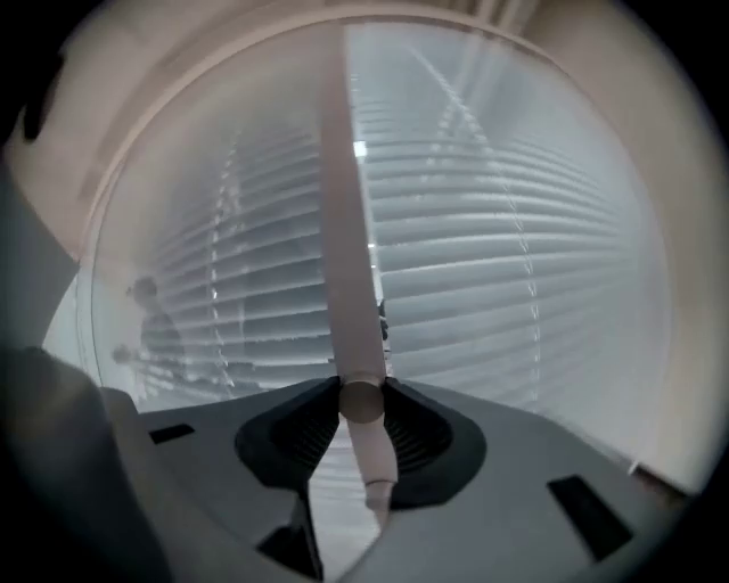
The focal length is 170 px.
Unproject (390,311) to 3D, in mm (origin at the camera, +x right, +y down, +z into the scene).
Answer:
(19, 15, 133)

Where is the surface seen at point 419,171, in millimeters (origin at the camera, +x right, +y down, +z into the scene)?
(52, -116, 141)

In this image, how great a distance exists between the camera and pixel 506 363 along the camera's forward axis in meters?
0.12

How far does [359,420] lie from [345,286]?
3.56 inches

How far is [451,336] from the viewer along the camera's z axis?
0.13m

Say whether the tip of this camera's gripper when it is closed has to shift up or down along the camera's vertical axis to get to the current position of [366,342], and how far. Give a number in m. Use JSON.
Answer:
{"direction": "up", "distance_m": 0.020}

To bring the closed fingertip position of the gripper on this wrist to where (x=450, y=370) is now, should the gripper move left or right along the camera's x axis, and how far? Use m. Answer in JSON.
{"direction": "right", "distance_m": 0.077}

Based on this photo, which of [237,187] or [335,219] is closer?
[335,219]

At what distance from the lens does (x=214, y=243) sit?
0.496 ft

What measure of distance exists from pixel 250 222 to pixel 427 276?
0.18m

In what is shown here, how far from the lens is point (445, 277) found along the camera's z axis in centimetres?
13.3

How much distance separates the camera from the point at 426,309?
0.433 feet

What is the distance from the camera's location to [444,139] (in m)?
0.14

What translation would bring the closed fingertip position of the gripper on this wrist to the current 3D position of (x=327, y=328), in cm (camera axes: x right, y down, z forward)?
(-2.4, -2.4, 3.0)

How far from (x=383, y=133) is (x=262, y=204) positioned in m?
0.15

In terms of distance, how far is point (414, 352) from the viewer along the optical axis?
13.0cm

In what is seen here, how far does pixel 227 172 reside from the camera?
15.8cm

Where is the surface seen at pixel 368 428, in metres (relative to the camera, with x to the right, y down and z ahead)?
(0.002, 0.095, 0.101)

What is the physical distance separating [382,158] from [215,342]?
25.2cm

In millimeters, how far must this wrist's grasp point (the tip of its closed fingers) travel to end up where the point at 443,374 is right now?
76

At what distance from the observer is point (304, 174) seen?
5.81 inches

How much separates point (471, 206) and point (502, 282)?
7.5 centimetres

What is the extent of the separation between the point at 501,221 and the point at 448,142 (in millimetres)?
103

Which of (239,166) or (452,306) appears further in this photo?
(239,166)
